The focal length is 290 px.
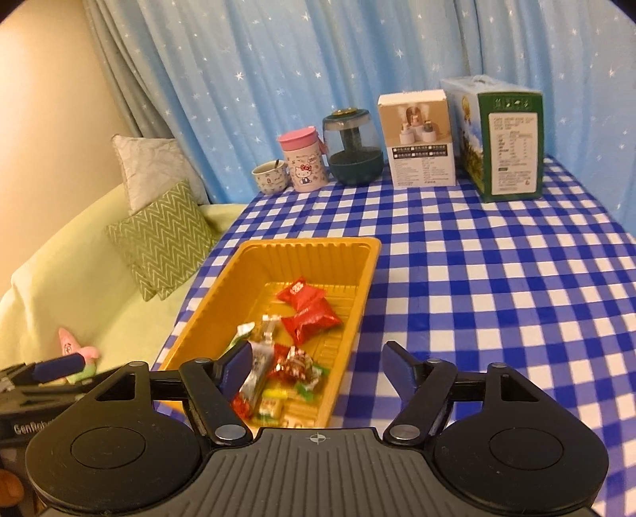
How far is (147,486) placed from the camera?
0.036 m

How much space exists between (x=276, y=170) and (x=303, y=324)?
0.475 m

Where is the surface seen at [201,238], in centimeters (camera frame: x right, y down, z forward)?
(-50.9, -16.1, 123.5)

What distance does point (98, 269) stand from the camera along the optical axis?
1041 millimetres

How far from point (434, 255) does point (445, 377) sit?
1.191 feet

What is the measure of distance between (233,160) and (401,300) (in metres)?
1.106

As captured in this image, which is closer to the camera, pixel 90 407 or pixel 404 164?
pixel 90 407

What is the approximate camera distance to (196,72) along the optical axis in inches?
37.14

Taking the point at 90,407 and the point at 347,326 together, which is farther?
the point at 347,326

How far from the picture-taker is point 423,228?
1.529 feet

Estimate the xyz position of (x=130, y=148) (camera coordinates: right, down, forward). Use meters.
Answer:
(-0.849, -0.575, 1.070)

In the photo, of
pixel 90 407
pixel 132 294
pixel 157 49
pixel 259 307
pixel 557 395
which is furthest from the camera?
pixel 132 294

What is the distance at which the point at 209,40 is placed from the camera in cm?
77.7

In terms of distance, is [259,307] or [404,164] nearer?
[259,307]

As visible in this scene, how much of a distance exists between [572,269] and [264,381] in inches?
17.59

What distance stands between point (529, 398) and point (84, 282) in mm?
1407

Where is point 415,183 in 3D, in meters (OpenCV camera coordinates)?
(0.203, -0.190, 0.572)

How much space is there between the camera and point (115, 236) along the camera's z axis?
1.046m

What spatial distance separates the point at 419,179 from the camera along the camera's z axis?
22.21 inches

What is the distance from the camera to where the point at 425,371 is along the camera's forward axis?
8.8 cm

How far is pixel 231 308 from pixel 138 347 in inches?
31.32

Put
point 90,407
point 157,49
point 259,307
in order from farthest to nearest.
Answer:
point 157,49
point 259,307
point 90,407

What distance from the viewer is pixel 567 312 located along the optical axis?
271mm
